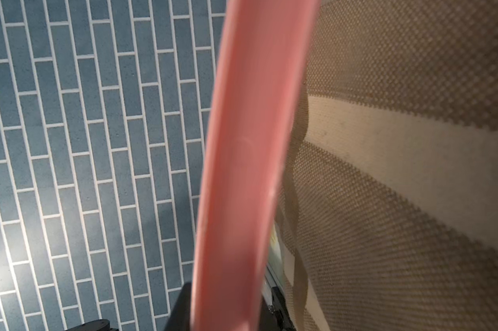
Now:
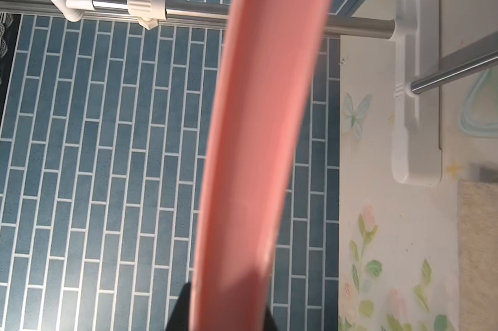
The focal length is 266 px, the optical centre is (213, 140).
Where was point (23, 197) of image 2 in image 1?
out of view
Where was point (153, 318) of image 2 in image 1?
[70, 235]
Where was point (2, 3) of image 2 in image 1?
out of view
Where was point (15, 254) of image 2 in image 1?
out of view
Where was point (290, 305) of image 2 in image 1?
hidden
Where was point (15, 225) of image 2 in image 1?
out of view
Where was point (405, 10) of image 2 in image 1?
out of view
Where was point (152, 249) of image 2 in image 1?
[50, 171]
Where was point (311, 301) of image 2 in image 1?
hidden
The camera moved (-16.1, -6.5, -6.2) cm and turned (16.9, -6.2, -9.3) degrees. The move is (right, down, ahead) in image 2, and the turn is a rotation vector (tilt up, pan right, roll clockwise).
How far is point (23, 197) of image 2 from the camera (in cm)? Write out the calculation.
In image 1: out of view, so can't triangulate
Depth: about 63.3 cm
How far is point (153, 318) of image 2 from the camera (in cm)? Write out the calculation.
In image 1: (70, 235)
Lens distortion: small, but non-square pixels can throw off triangulation
Depth: about 61.3 cm
